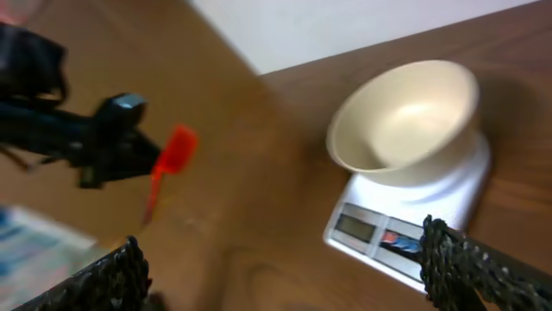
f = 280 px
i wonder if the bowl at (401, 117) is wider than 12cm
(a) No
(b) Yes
b
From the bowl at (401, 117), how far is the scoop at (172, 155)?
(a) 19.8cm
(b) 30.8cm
b
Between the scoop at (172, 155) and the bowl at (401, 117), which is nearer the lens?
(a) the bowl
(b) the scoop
b
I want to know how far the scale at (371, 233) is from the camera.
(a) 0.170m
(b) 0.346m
b
